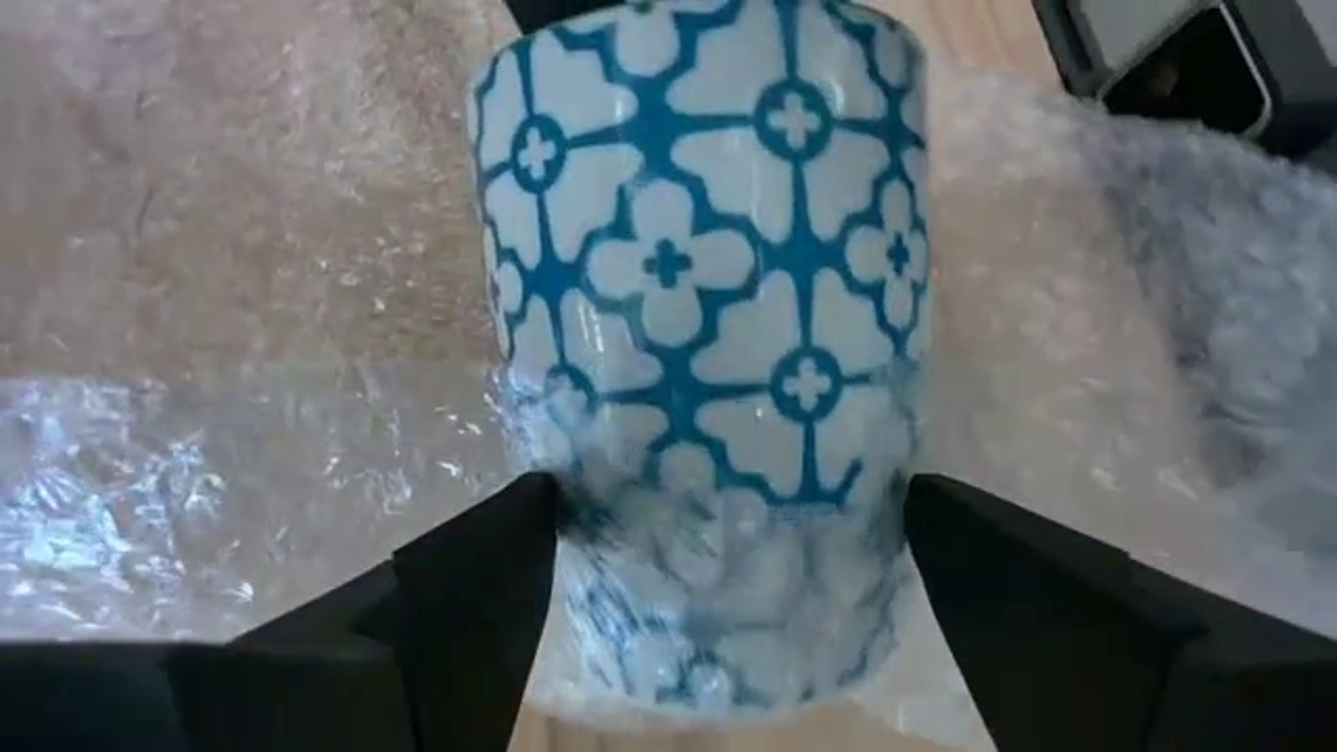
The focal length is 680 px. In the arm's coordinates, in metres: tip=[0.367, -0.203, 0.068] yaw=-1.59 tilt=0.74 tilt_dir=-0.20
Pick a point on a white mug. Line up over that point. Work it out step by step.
White mug: pixel (702, 272)
Going straight down, the gripper lands at: (736, 500)
Offset right in the image ≈ -0.010 m
Offset up in the image ≈ 0.024 m
Image right, in the arm's axes = (cos(yaw), sin(yaw)) = (cos(-1.59), sin(-1.59)) = (-0.019, -1.000)
Image up, in the arm's axes = (-sin(yaw), cos(yaw)) = (1.000, -0.019)
Move = offset right · image right + offset up · image up = -0.010 · (-0.019, -1.000) + 0.024 · (1.000, -0.019) = (0.024, 0.010) m
Goal = tip + move = (0.367, -0.203) + (0.024, 0.010) = (0.391, -0.193) m
Distance to move = √(0.024² + 0.010²) = 0.026 m
Lined up before the move (within 0.02 m)? 0.026 ≥ 0.02, so no
